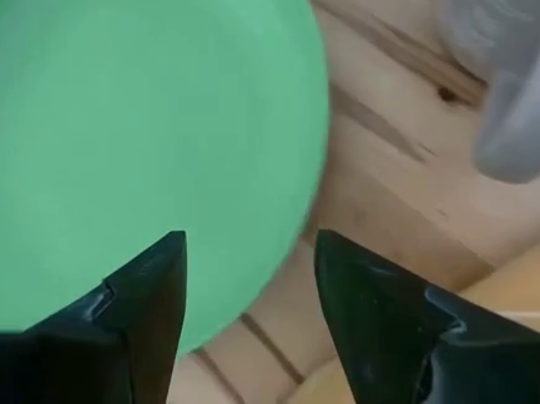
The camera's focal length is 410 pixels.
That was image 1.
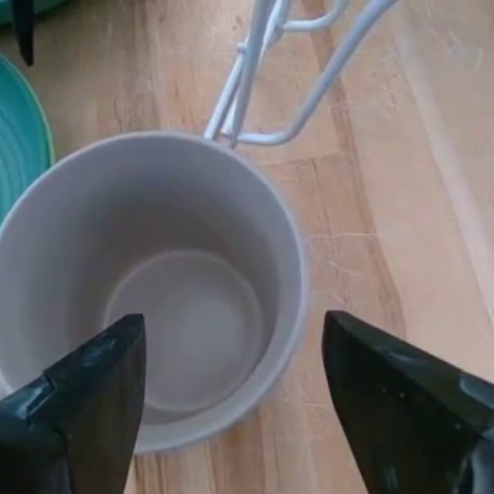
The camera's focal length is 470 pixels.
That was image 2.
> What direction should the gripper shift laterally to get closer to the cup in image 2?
left
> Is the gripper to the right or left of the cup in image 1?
left
